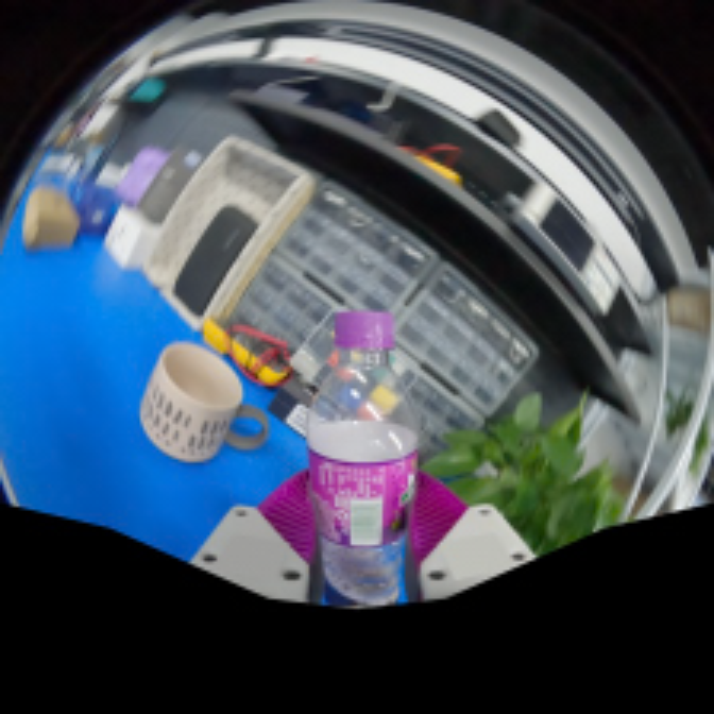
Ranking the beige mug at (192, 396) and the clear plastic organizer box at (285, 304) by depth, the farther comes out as the clear plastic organizer box.
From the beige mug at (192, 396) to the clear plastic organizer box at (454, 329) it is 0.448 m.
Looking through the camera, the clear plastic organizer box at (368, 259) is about 0.500 m away.
